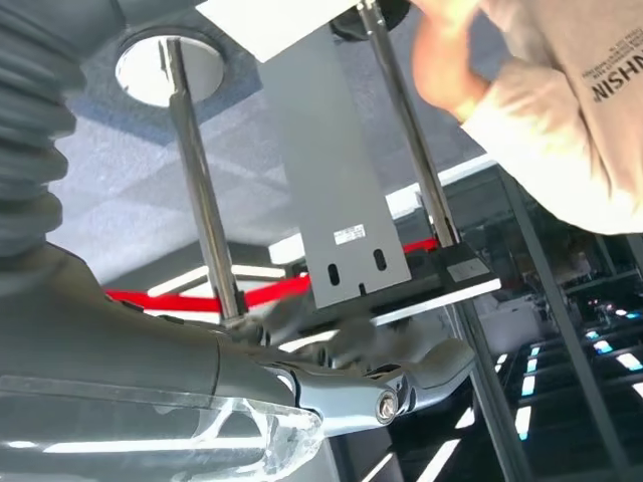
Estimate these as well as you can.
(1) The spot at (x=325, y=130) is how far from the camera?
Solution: I'd estimate 99 cm.
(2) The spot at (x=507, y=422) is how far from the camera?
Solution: I'd estimate 261 cm.
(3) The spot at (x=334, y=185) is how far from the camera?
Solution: I'd estimate 93 cm.
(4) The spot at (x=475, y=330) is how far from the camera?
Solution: I'd estimate 288 cm.
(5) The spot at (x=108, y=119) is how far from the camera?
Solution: I'd estimate 159 cm.
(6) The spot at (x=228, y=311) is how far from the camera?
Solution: I'd estimate 120 cm.
